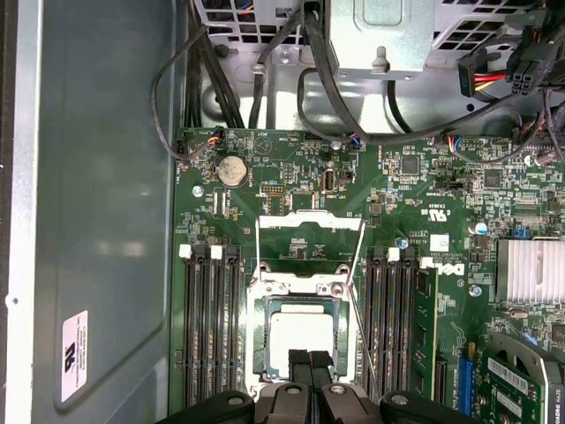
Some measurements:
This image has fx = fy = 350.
> What's the distance from my viewpoint to pixel (110, 376)? Report lengths in metres.
0.161 metres
> What's the length of the vector from pixel (203, 116) to pixel (154, 68)? Report lengths in metres.
0.056 metres
> depth of pixel (203, 116)
Report lengths in metres.
0.258 metres
> What depth does the camera see pixel (175, 93) at? Report lengths in metres.
0.241 metres
> I'd like the distance from the camera to pixel (282, 13). Report lengths in metres.
0.210 metres
> Could you estimate how far pixel (154, 68) is from the camera? Report lengths in metres.
0.207 metres
> Measured from the camera, is pixel (44, 339) farther than pixel (399, 35)?
No
> Any idea how far pixel (175, 93) is from pixel (110, 376)? Report lengths in metres.
0.179 metres
